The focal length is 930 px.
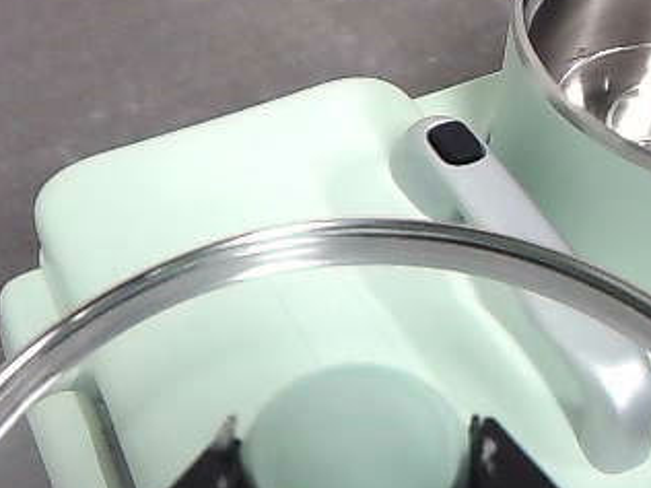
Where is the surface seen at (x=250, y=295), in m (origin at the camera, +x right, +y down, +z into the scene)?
(-0.027, 0.018, 0.335)

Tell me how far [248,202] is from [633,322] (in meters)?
0.204

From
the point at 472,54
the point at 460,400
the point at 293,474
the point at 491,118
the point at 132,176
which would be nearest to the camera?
the point at 293,474

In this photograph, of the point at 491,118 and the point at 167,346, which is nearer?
the point at 167,346

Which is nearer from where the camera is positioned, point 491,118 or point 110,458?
point 110,458

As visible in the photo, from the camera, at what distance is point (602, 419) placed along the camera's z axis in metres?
0.286

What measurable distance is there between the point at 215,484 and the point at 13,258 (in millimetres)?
376

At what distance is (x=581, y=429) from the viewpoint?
29.8cm

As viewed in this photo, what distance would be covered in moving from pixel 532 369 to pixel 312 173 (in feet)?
0.386

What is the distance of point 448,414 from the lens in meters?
0.120

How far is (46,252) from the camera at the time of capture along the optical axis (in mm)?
355

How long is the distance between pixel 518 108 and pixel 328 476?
10.51 inches

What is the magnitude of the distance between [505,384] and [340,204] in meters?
0.096

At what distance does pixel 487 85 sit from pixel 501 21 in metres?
0.137

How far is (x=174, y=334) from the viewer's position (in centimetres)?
32.5

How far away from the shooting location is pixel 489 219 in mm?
315

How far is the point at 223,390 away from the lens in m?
0.312

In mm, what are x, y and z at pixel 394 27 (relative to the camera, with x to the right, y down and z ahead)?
(42, -131, 565)

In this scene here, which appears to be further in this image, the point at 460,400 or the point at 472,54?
the point at 472,54

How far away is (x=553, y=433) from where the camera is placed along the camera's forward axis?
304 millimetres

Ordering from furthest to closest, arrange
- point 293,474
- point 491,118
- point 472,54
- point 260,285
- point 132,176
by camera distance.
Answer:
point 472,54
point 491,118
point 132,176
point 260,285
point 293,474

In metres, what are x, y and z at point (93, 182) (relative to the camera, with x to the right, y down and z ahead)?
(-0.090, -0.024, 0.367)

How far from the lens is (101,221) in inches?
14.01
